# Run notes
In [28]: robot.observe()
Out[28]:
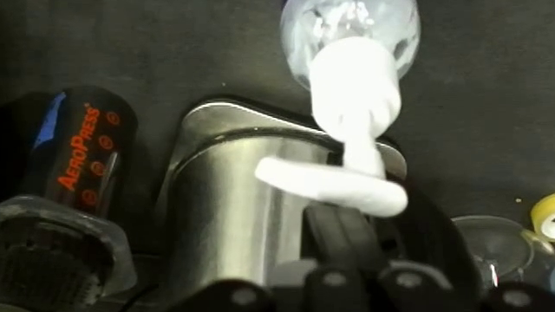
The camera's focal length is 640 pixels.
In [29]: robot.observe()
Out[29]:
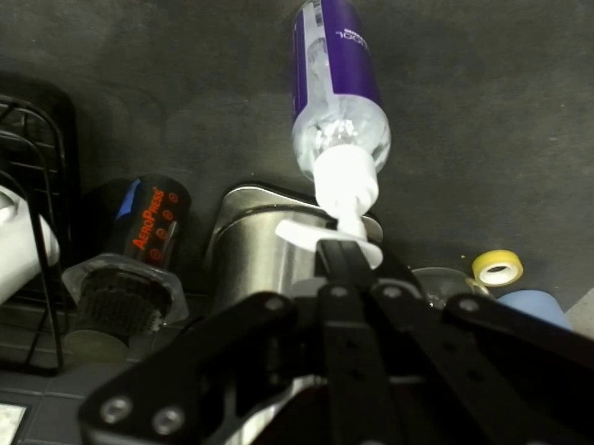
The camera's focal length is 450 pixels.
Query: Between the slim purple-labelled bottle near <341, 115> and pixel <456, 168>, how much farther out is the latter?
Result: approx. 210 millimetres
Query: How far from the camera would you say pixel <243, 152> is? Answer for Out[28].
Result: approx. 428 millimetres
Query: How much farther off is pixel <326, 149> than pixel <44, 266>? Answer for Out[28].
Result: approx. 86 millimetres
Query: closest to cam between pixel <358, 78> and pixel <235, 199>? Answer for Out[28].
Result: pixel <358, 78>
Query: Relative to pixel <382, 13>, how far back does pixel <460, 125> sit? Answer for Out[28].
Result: approx. 237 millimetres
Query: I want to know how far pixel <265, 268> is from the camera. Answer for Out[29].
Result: approx. 408 millimetres
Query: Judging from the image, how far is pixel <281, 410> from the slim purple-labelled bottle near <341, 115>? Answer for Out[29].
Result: approx. 142 millimetres
